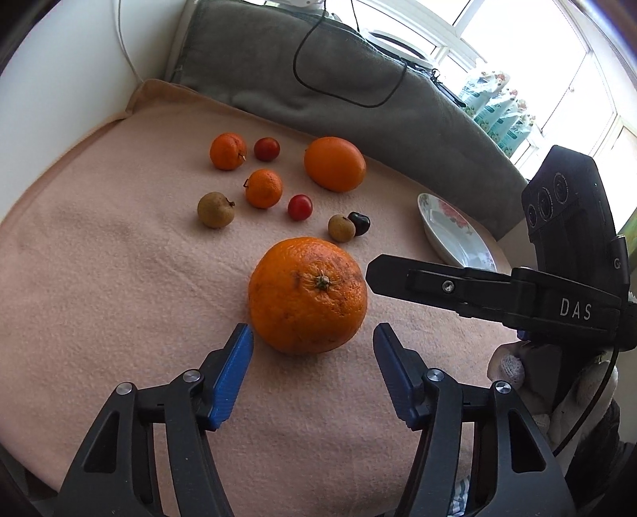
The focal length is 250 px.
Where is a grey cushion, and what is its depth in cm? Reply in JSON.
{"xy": [401, 133], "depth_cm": 32.9}
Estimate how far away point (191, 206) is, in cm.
18.1
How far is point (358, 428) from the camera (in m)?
0.125
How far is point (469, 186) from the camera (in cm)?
41.7
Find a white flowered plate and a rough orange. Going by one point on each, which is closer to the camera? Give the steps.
White flowered plate: at (458, 245), depth ≈ 36.2 cm
Rough orange: at (306, 288), depth ≈ 12.1 cm
Depths: 12.1 < 36.2
Closer: rough orange
